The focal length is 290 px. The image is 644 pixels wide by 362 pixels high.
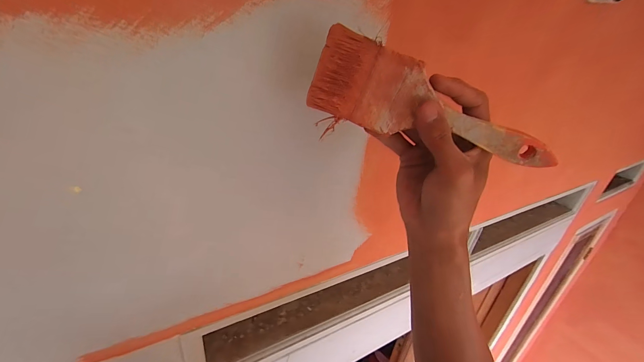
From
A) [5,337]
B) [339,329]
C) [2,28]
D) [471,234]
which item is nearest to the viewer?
[2,28]

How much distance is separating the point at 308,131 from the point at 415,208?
137mm

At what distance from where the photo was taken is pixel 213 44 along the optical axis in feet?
0.78

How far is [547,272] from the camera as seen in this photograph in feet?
4.20

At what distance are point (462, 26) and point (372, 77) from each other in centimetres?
25.8

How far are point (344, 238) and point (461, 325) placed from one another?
0.19 m

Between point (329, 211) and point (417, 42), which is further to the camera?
point (329, 211)

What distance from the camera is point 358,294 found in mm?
605

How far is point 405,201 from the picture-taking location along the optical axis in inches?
10.98

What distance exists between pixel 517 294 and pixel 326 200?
126.8 cm

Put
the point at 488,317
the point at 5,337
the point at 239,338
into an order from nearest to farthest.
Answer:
the point at 5,337, the point at 239,338, the point at 488,317

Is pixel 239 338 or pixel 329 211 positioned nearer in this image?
pixel 329 211

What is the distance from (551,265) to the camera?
1.26m

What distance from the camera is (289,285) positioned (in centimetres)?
41.9

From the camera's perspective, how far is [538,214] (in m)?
0.87

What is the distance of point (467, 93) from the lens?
0.746 feet

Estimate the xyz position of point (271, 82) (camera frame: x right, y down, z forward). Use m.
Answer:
(-0.049, -0.095, 0.282)

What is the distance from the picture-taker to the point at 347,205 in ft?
1.34

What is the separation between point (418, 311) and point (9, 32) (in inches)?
15.77

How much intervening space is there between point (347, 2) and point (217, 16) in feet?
0.40

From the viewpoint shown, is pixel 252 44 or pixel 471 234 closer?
pixel 252 44

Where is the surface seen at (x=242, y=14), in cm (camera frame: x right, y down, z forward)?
(-6.4, -13.4, 23.6)

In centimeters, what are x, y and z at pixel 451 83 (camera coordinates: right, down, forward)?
(9.9, -7.5, 22.5)
